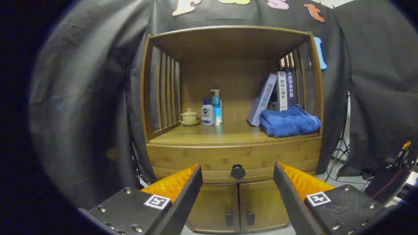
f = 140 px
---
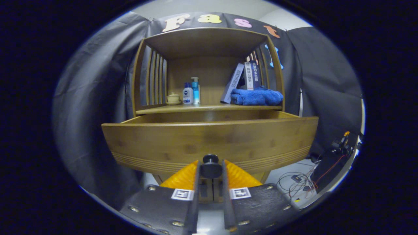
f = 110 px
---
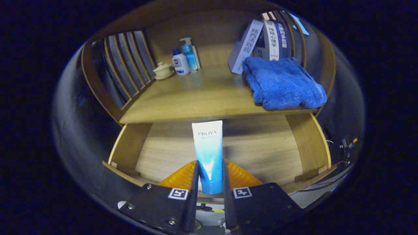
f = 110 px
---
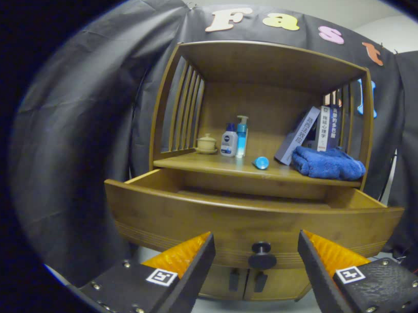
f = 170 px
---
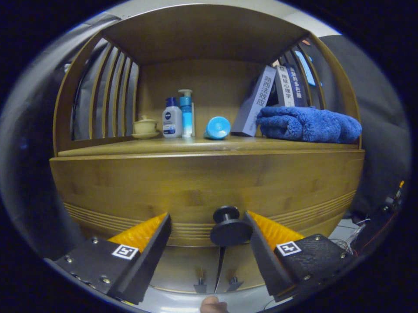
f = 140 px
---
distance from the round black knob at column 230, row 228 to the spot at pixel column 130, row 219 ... 114 millimetres.
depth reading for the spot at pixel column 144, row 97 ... 451 millimetres.
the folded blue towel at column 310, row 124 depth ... 143 millimetres.
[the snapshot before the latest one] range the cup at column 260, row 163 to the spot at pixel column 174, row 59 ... 394 millimetres.
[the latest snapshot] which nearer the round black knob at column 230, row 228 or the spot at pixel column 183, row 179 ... The round black knob at column 230, row 228.
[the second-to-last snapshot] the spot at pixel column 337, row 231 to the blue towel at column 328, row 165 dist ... 200 millimetres.
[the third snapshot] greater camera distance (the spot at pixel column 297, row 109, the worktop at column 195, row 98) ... The worktop at column 195, row 98.
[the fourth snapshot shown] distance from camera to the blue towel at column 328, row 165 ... 302 millimetres.
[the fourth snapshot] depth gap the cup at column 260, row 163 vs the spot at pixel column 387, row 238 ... 247 millimetres.
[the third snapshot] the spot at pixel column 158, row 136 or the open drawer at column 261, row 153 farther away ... The spot at pixel column 158, row 136.
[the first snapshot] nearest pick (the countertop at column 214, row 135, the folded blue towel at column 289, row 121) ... The folded blue towel.
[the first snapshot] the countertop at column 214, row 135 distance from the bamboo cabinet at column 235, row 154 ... 119 millimetres.
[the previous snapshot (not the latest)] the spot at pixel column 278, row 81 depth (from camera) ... 573 millimetres.
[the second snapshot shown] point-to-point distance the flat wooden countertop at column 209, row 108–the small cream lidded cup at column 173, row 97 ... 325 millimetres.
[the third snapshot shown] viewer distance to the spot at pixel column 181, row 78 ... 357 millimetres.
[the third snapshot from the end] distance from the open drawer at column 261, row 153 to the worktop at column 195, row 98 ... 223 millimetres.
